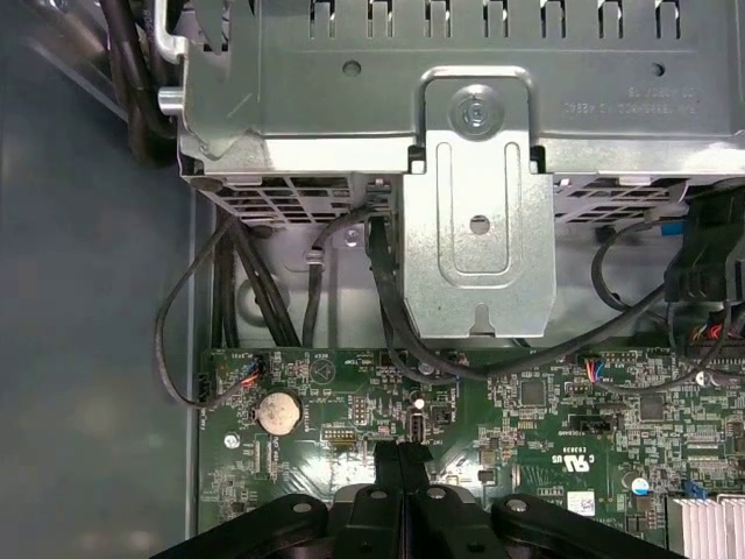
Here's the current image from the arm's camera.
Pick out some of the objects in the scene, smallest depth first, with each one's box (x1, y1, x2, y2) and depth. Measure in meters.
1. silver screw: [506, 500, 528, 512], 0.106 m
2. black cable: [100, 0, 176, 140], 0.123 m
3. silver metal bracket: [402, 66, 555, 338], 0.146 m
4. silver screw: [463, 99, 489, 127], 0.149 m
5. black cable: [368, 218, 664, 381], 0.158 m
6. black plastic connector: [665, 178, 745, 303], 0.160 m
7. black cable: [301, 205, 375, 347], 0.197 m
8. black cable: [595, 302, 732, 396], 0.213 m
9. silver heat sink: [668, 497, 745, 559], 0.213 m
10. black cable: [591, 220, 680, 326], 0.213 m
11. silver screw: [224, 433, 240, 450], 0.222 m
12. green circuit board: [198, 349, 745, 546], 0.223 m
13. black cable: [381, 305, 457, 385], 0.224 m
14. black cable: [230, 222, 300, 347], 0.237 m
15. silver screw: [345, 228, 360, 247], 0.240 m
16. black cable: [215, 238, 240, 348], 0.243 m

